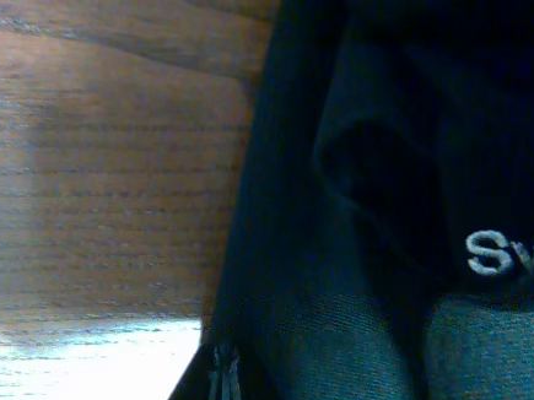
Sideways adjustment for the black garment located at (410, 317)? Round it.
For the black garment: 6cm to the right.
